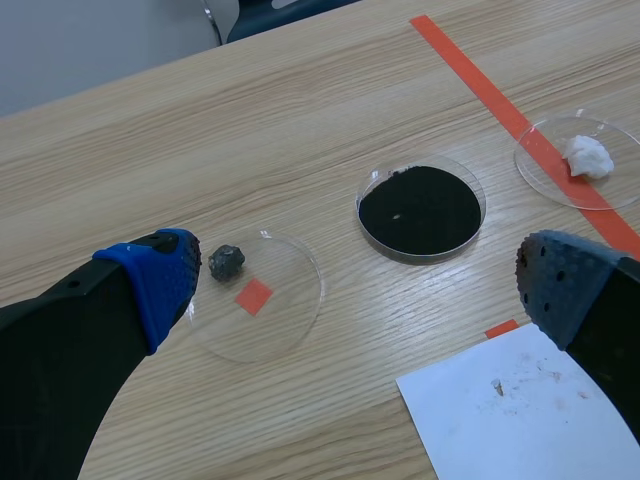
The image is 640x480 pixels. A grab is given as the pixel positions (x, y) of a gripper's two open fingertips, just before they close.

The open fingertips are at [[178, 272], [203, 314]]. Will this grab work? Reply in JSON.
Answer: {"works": false, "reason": "misses"}

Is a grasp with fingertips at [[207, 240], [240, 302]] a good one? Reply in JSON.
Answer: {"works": true}

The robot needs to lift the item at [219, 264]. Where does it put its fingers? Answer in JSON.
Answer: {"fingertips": [[214, 247], [243, 286]]}

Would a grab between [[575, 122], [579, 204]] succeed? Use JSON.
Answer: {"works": true}

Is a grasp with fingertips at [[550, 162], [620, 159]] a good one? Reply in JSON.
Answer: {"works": true}

